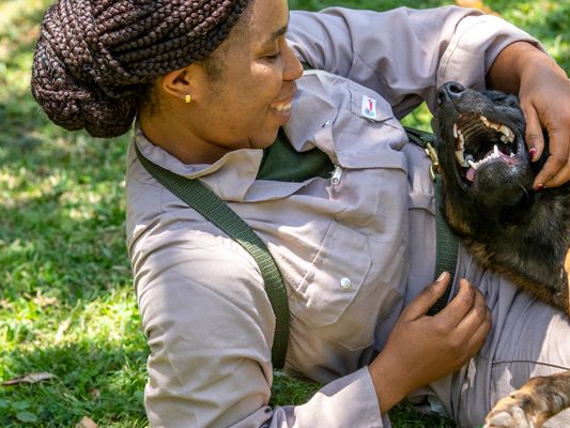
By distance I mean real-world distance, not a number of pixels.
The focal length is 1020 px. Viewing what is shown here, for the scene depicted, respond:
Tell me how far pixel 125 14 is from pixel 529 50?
1.53 metres

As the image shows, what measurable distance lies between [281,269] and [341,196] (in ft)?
1.04

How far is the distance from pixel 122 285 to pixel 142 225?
160 centimetres

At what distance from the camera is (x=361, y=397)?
3245 millimetres

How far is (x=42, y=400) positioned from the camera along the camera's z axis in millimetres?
4226

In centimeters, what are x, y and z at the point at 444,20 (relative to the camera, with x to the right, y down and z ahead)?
(62, -75, 394)

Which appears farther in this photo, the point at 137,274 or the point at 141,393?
the point at 141,393

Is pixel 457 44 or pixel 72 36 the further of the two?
pixel 457 44

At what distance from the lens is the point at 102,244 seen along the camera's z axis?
525 cm

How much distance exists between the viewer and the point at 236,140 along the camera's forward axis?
3397mm

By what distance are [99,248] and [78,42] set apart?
221cm

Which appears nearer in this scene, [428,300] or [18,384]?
[428,300]

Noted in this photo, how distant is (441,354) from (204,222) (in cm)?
88

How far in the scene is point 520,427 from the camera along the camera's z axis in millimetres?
2948

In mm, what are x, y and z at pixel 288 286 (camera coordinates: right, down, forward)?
(11, 232, 3273)

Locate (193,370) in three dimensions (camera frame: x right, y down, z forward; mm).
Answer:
(-276, 473, 3096)

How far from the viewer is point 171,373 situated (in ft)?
10.3

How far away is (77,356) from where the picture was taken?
4459mm

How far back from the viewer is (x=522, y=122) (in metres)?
3.54

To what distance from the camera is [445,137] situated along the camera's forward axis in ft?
11.8

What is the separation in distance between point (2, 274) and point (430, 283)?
8.14 feet
